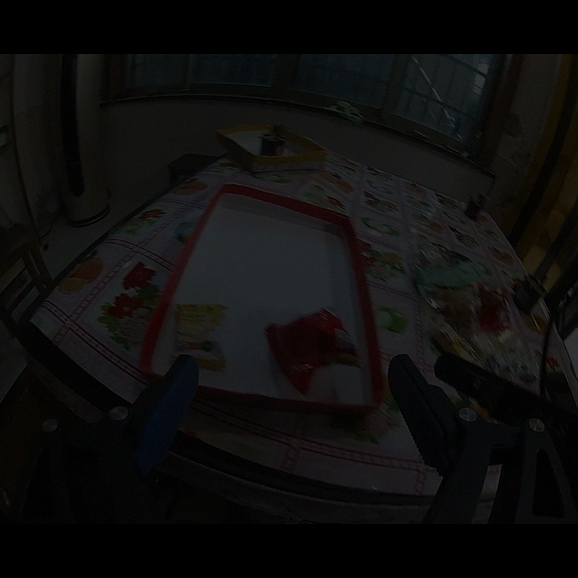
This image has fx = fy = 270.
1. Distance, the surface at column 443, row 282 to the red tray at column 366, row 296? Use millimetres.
171 mm
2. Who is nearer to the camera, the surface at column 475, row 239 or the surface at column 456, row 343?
the surface at column 456, row 343
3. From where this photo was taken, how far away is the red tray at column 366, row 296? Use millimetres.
305 mm
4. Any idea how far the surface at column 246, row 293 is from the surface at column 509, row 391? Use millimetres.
253 mm
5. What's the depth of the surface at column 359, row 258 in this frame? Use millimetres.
350 mm
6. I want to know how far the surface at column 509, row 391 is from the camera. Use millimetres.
87 mm
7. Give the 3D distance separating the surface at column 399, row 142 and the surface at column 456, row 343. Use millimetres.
1368 mm
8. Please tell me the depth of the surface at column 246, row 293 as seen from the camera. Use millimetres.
289 mm
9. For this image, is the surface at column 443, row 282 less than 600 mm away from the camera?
yes
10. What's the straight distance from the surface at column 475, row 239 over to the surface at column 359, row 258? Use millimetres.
489 mm
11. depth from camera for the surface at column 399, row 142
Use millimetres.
1265 mm
